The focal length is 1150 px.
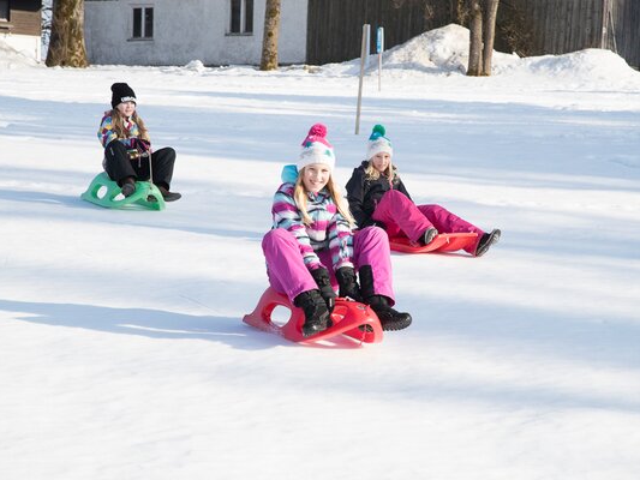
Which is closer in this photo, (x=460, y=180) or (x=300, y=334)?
(x=300, y=334)

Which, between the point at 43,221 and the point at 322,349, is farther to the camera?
the point at 43,221

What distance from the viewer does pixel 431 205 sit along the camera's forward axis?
701 cm

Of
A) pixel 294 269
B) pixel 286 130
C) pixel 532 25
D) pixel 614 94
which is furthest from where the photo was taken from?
pixel 532 25

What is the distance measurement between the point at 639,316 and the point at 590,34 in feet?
86.7

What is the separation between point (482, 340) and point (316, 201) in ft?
2.92

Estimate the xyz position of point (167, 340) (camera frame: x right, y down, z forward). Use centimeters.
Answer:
(-59, 39, 447)

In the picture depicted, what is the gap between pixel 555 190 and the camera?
9.71 metres

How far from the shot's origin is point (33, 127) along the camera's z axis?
13462 mm

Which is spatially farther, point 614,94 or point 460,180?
point 614,94

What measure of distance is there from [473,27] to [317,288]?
24.8m

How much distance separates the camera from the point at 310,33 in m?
35.7

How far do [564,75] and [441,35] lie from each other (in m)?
4.94

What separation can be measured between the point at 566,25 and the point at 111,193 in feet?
80.6

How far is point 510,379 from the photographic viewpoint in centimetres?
403

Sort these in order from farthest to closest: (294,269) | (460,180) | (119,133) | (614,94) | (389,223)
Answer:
1. (614,94)
2. (460,180)
3. (119,133)
4. (389,223)
5. (294,269)

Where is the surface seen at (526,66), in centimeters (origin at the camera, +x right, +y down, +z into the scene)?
(515, -432, 2863)

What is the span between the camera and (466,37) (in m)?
31.1

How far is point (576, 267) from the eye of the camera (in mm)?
6375

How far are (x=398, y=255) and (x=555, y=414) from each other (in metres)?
3.20

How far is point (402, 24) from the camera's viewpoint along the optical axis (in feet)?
110

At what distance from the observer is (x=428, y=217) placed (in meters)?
6.96

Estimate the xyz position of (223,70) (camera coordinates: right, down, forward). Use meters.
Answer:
(-2.82, -4.99, 33.73)
